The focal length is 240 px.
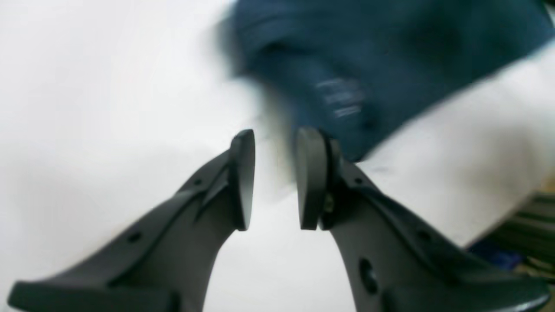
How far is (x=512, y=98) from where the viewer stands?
0.214m

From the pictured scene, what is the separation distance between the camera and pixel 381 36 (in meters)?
0.207

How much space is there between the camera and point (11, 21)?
0.205m

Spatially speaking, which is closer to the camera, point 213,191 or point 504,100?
point 213,191

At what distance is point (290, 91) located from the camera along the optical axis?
197 mm

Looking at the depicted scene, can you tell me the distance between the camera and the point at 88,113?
7.90 inches

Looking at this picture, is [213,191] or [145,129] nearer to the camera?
[213,191]

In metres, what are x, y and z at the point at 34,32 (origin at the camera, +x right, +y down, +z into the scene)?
(-0.222, -0.113, 0.205)

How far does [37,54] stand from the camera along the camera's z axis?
8.02 inches

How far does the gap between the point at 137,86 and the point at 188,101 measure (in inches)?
1.81

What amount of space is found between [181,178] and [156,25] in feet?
0.442

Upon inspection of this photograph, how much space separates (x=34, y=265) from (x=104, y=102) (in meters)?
0.151

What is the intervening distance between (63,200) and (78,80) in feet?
0.343

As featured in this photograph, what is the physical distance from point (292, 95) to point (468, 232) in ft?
0.643

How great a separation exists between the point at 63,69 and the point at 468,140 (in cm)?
36.4

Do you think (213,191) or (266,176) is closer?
(213,191)

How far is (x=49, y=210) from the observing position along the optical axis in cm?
19.7

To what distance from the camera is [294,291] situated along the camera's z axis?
19.6 cm

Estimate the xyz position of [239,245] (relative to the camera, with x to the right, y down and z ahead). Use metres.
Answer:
(-0.035, 0.072, 0.197)

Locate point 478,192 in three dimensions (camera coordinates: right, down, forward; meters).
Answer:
(0.174, 0.030, 0.207)

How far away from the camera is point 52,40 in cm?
20.4
